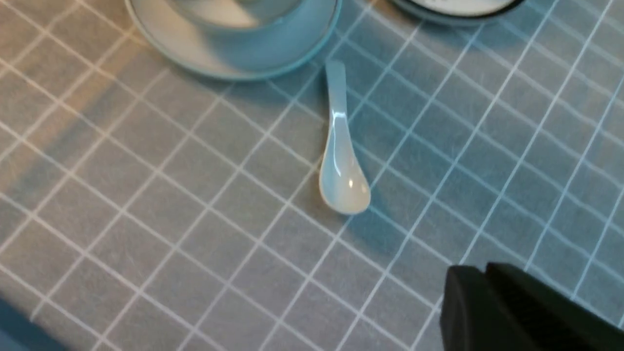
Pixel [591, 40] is 0.0 centimeters above the table.
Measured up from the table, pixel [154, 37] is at 1.6 centimeters.
